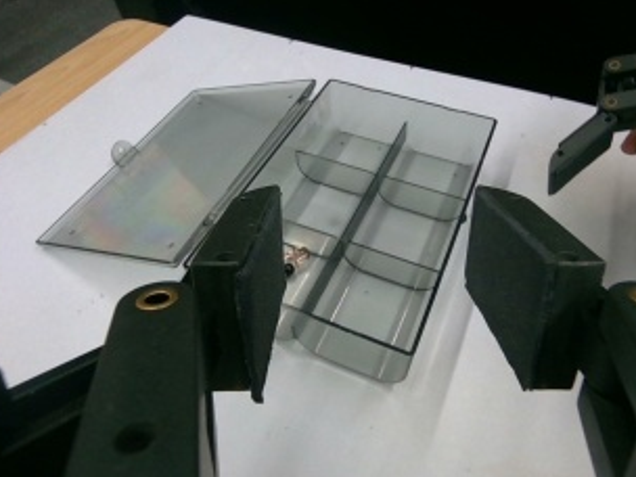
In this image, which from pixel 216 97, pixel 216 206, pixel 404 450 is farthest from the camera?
pixel 216 97

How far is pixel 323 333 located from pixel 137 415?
168 mm

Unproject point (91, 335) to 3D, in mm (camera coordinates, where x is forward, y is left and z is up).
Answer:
(263, 128, -55)

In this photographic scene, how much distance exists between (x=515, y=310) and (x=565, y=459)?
0.567 feet

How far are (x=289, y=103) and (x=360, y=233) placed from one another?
0.116 m

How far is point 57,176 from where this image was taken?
1.131 feet

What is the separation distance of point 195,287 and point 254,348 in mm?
16

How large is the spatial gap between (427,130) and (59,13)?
203.9 centimetres

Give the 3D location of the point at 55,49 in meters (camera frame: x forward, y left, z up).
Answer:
(1.671, 0.932, 0.674)

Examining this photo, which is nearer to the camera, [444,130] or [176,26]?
[444,130]

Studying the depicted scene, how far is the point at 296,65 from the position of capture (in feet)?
1.397

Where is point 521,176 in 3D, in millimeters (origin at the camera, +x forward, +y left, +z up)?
(324, -150, 45)

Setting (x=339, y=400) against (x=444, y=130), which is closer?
(x=339, y=400)

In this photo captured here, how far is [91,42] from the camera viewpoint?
498 millimetres

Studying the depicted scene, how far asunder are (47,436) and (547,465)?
0.219 m

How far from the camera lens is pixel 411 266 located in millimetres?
252

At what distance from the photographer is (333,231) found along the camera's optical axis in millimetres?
300

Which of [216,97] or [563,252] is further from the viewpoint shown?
[216,97]

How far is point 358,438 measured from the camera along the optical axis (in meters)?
0.220

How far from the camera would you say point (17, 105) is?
433 millimetres

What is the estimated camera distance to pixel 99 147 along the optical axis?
0.364m

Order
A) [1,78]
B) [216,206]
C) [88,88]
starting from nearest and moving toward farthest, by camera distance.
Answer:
[216,206]
[88,88]
[1,78]

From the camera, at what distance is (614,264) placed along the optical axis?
0.273 metres
